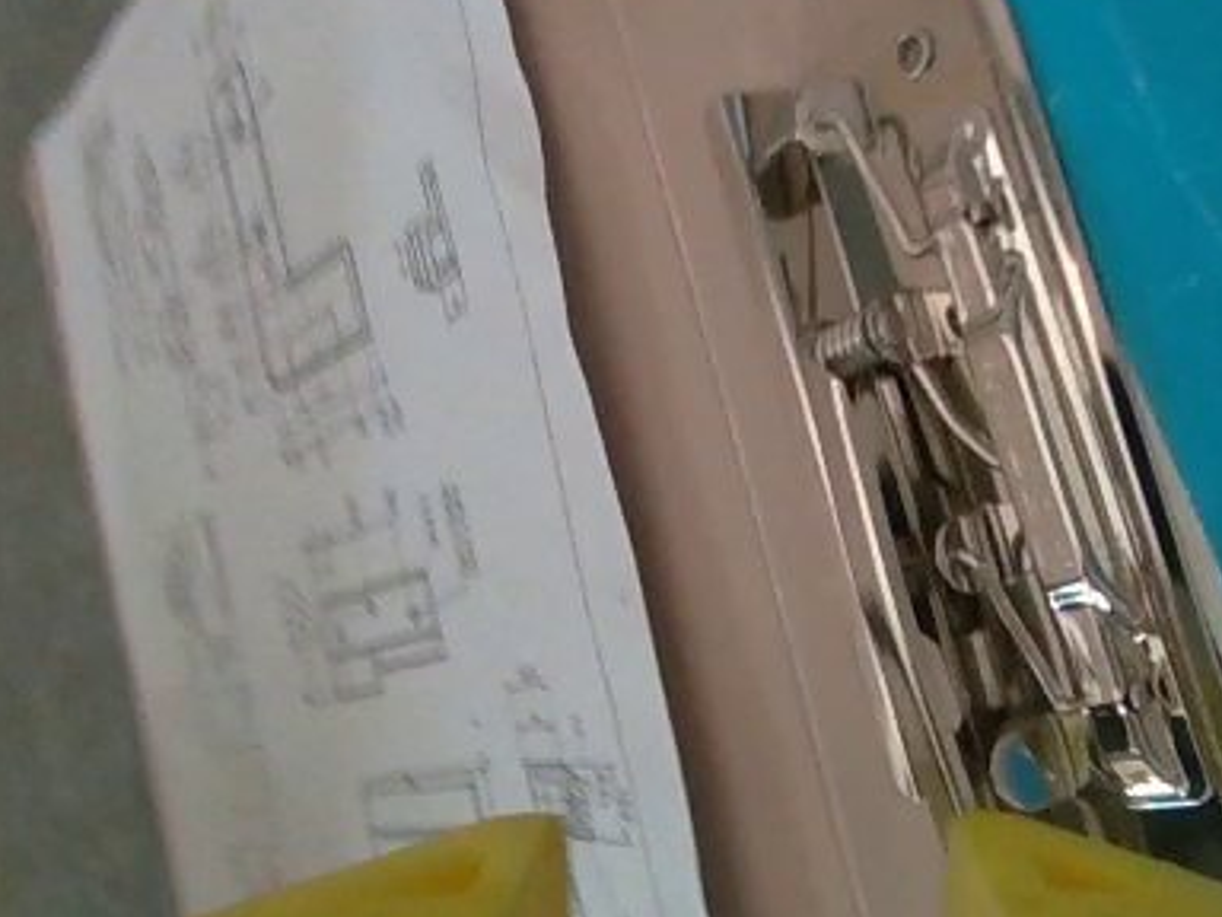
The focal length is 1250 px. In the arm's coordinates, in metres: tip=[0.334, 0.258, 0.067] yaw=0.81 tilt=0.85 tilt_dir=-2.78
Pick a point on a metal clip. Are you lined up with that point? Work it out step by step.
Metal clip: pixel (1051, 676)
Going straight down, the gripper lands at: (1074, 722)
Error right in the image: about -0.003 m
Error up in the image: about 0.003 m
Image right, in the arm's axes = (cos(yaw), sin(yaw)) = (cos(0.81), sin(0.81)) = (0.689, 0.724)
Image up, in the arm's axes = (-sin(yaw), cos(yaw)) = (-0.724, 0.689)
Move = error right * image right + error up * image up = -0.003 * (0.689, 0.724) + 0.003 * (-0.724, 0.689) = (-0.004, 0.000) m
Target = tip + move = (0.334, 0.258) + (-0.004, 0.000) = (0.330, 0.258) m
Length of the move = sqrt((-0.004)^2 + 0.000^2) = 0.004 m
Lined up (within 0.02 m)? 0.004 < 0.02, so yes
